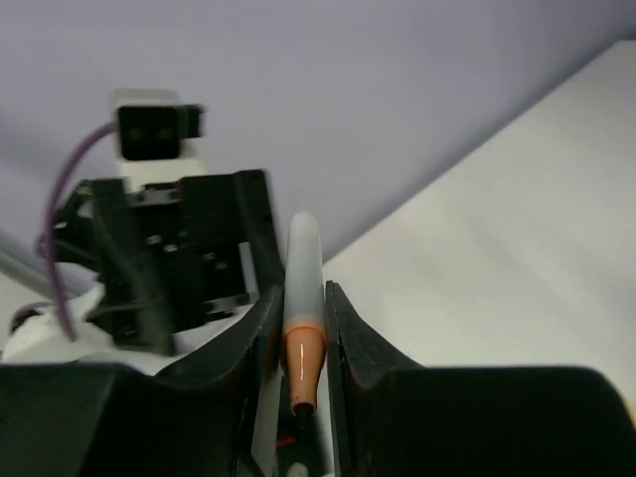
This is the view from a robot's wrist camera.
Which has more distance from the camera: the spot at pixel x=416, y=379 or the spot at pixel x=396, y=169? the spot at pixel x=396, y=169
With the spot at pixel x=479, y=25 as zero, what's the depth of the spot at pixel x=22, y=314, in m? roughly -0.096 m
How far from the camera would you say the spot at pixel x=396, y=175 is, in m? roughly 0.715 m
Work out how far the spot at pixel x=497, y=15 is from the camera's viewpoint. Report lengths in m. roughly 0.602 m
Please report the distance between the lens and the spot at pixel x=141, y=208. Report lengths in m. roughly 0.238 m
